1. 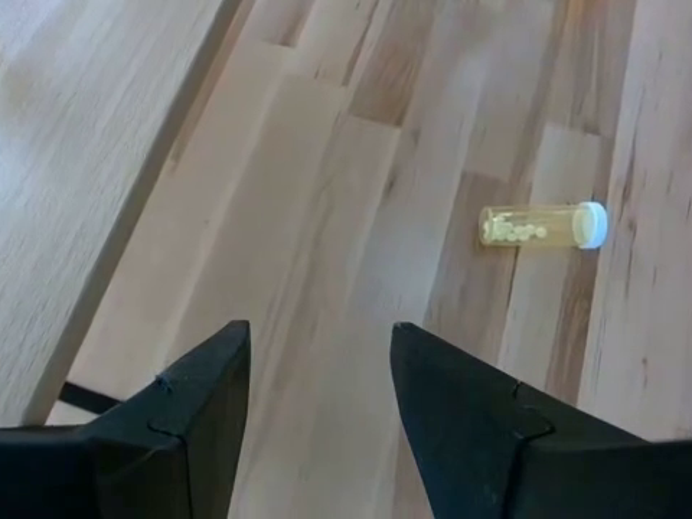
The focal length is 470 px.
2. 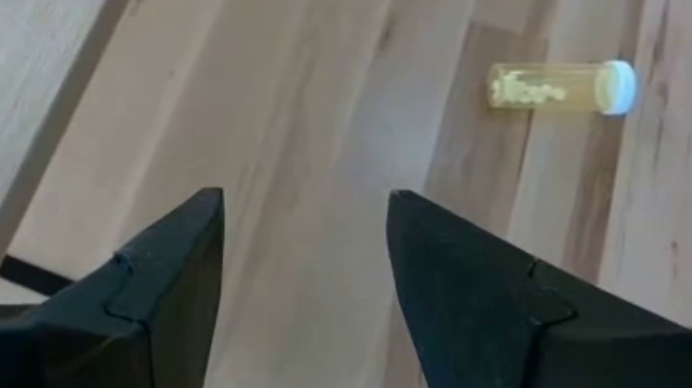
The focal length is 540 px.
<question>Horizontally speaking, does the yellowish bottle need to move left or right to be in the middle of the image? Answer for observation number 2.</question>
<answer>left</answer>
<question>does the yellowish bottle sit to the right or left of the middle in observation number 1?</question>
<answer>right</answer>
